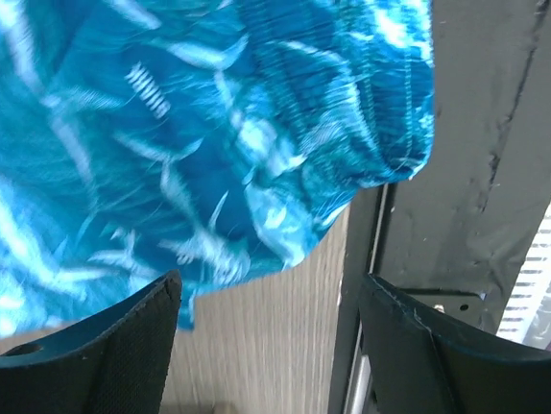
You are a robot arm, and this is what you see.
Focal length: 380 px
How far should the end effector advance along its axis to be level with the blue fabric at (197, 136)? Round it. 8 centimetres.
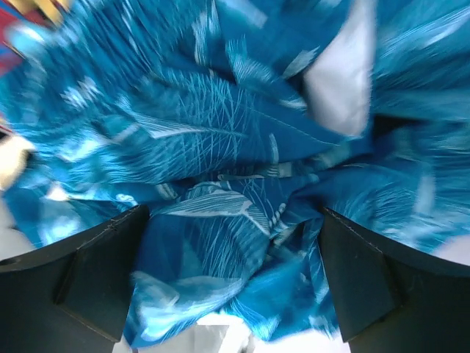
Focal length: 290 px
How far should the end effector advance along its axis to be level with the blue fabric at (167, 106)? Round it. 2 centimetres.
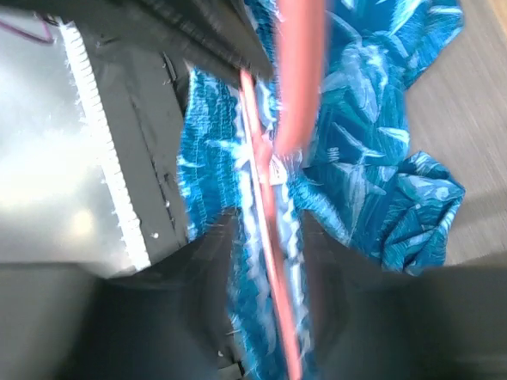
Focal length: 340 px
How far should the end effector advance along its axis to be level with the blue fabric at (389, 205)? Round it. 12 centimetres.
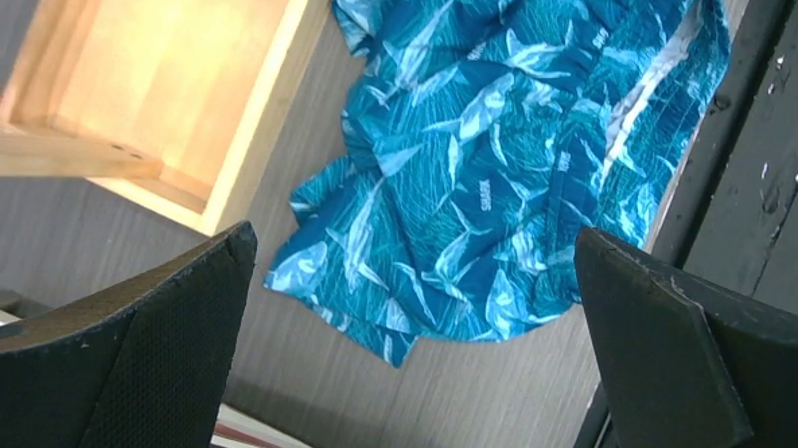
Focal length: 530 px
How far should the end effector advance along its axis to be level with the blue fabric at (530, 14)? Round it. 28 centimetres.
